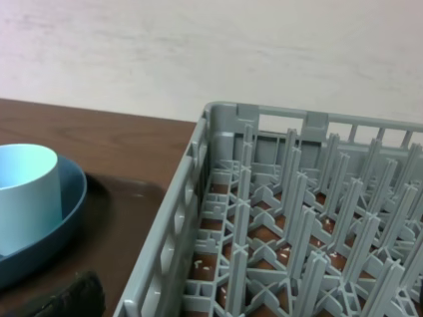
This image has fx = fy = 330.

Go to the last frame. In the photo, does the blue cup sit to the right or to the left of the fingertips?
left

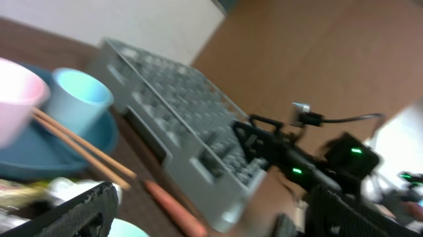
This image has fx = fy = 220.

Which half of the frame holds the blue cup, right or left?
left

